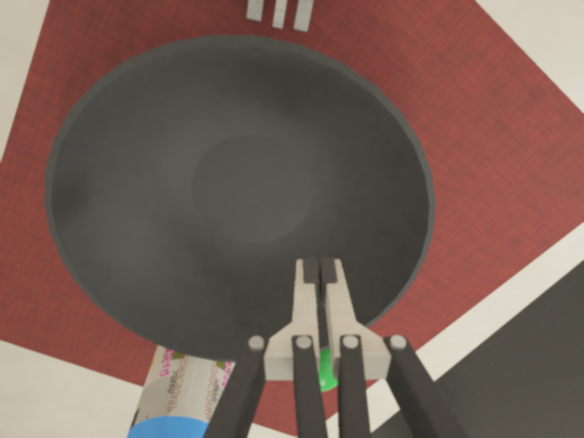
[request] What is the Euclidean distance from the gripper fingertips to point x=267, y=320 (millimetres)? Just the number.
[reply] 99
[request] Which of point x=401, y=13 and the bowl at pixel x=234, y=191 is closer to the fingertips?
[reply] bowl
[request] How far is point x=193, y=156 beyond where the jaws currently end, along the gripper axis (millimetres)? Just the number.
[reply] 76
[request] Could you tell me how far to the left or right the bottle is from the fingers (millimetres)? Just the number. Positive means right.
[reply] -75
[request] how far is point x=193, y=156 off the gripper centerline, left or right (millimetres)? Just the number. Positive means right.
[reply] -68
